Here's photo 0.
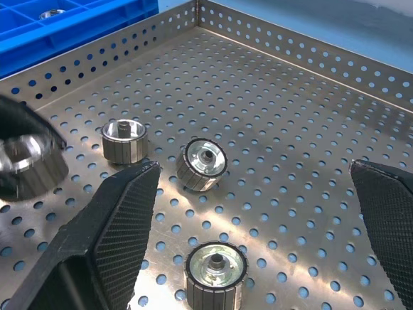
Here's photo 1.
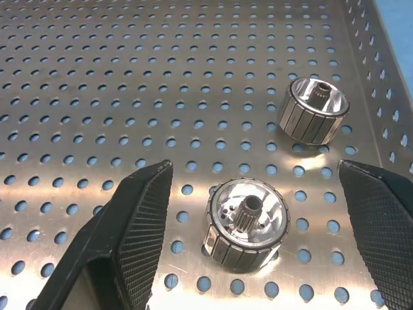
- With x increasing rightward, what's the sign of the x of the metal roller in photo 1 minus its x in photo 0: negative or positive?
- Positive.
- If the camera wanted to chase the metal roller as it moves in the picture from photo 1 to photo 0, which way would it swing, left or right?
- Left.
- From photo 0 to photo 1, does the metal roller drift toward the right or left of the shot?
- Right.
